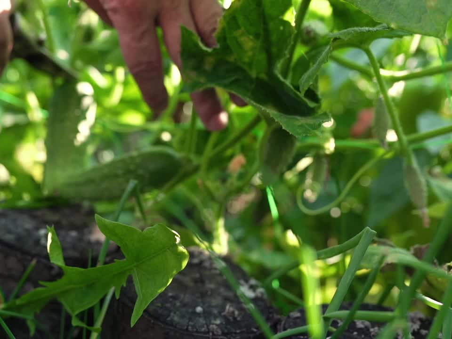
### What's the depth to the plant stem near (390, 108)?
0.560 m

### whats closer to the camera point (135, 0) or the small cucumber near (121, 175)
point (135, 0)

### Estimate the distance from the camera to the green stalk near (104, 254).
0.545 m

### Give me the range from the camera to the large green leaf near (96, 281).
0.515 m

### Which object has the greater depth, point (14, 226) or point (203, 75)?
point (14, 226)

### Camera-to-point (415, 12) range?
0.456 m

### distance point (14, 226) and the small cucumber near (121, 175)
0.102 m

